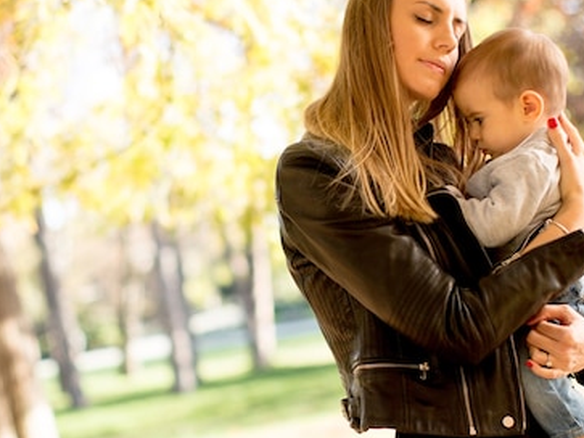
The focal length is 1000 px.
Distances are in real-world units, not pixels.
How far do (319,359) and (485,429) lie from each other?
19.5m

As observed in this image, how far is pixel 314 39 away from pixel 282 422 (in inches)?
320

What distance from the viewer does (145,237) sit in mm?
27120

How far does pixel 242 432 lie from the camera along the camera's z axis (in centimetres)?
1283

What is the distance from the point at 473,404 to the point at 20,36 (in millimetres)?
3684

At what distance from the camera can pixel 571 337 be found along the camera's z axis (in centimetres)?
204

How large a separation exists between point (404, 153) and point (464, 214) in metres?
0.18

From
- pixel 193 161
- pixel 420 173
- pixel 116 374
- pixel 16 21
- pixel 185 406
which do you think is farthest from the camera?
pixel 116 374

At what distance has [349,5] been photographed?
2.34 m

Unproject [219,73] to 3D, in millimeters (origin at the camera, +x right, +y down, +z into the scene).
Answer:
(-417, -838, 5800)

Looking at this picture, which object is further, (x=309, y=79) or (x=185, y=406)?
(x=185, y=406)

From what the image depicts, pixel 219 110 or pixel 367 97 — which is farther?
pixel 219 110

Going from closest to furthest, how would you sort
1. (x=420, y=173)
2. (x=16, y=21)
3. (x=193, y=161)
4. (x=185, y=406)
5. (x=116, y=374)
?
1. (x=420, y=173)
2. (x=16, y=21)
3. (x=193, y=161)
4. (x=185, y=406)
5. (x=116, y=374)

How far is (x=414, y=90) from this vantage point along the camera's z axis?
7.49ft

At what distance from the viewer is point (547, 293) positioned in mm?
1966

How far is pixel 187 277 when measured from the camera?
39791 mm

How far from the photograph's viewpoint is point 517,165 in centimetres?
217

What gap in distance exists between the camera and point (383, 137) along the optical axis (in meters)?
2.15

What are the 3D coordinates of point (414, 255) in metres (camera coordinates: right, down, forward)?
(0.24, 0.07, 1.93)

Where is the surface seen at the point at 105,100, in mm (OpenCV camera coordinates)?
(-1217, -771, 6557)

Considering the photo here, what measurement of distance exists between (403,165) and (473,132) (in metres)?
0.37

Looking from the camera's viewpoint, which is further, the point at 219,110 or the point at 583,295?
the point at 219,110

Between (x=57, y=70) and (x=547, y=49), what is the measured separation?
12.9ft
